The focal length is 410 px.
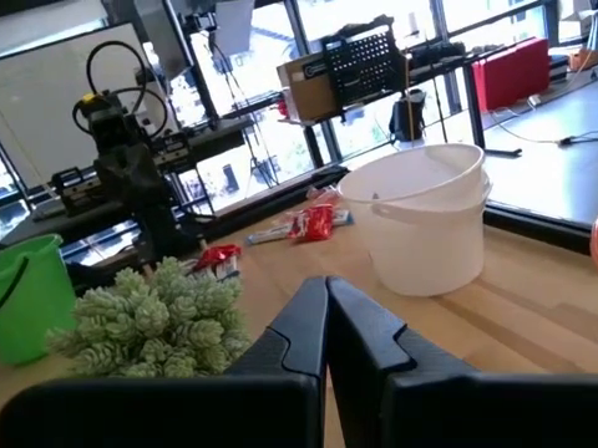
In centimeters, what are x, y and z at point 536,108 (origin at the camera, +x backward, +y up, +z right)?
(-408.6, 116.4, 239.3)

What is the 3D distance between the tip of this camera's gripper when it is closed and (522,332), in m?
0.282

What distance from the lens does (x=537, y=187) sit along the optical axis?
8.385 ft

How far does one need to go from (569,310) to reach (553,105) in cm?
445.7

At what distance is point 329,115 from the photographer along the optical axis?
2574 millimetres

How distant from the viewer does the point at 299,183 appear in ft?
2.870

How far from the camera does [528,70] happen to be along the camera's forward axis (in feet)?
13.704

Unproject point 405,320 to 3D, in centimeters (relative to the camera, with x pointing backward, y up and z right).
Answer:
(-38.2, -9.1, 10.0)

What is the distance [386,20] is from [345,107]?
0.563 meters

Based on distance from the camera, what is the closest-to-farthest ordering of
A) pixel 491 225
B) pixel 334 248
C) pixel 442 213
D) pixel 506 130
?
pixel 442 213
pixel 491 225
pixel 334 248
pixel 506 130

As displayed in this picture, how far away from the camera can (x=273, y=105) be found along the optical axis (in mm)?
3648

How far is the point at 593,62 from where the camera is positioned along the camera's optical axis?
13.627ft

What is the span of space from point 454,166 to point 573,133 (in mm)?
3393

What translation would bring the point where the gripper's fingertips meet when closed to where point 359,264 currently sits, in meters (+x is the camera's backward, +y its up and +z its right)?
(-0.395, -0.032, 0.066)

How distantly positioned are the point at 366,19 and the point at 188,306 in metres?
2.507

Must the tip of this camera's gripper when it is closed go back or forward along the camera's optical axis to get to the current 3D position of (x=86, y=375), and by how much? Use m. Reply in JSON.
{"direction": "forward", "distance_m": 0.141}

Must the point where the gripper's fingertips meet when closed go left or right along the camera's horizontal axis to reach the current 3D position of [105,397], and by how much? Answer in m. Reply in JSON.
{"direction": "left", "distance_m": 0.025}

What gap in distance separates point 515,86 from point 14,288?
475.1cm

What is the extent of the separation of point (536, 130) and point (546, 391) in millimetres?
4124

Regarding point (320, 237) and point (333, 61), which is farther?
point (333, 61)

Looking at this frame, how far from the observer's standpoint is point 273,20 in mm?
3539

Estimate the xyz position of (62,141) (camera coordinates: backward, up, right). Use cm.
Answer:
(-269.4, 56.4, -160.8)

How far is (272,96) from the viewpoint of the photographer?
3.671 metres

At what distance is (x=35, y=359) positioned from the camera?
1.741ft

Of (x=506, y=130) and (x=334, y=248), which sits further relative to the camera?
(x=506, y=130)

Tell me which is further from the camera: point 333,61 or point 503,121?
point 503,121

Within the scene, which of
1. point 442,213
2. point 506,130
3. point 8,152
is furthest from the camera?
point 506,130
